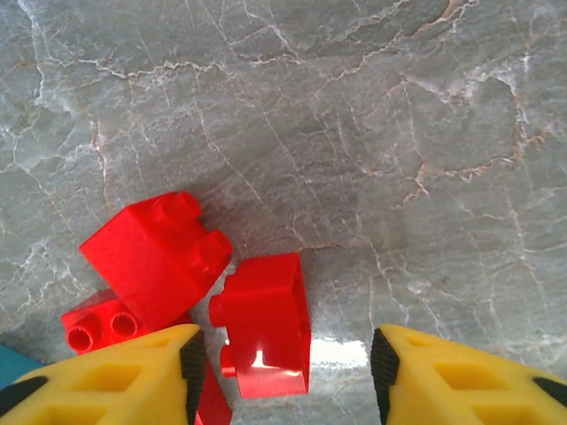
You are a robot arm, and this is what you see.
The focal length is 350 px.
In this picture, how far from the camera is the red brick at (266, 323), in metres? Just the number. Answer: 0.090
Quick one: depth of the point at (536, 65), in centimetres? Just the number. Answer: 10.3
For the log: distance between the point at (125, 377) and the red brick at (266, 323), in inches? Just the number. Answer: 1.4
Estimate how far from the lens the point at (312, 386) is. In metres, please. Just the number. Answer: 0.128
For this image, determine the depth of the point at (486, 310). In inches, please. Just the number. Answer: 4.6
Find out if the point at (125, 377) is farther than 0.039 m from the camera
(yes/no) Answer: yes
